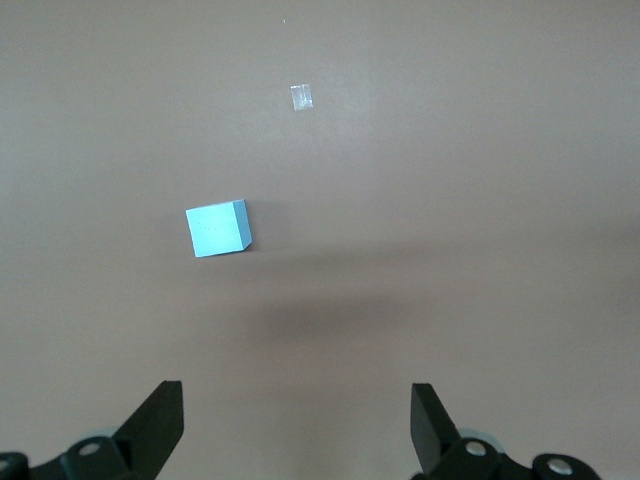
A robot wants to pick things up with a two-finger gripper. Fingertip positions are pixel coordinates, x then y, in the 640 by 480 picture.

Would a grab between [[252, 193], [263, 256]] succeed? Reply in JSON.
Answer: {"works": false, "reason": "slips"}

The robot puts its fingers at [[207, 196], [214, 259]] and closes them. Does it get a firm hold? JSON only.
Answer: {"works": true}

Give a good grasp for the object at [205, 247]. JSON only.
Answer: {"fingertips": [[215, 196], [227, 256]]}

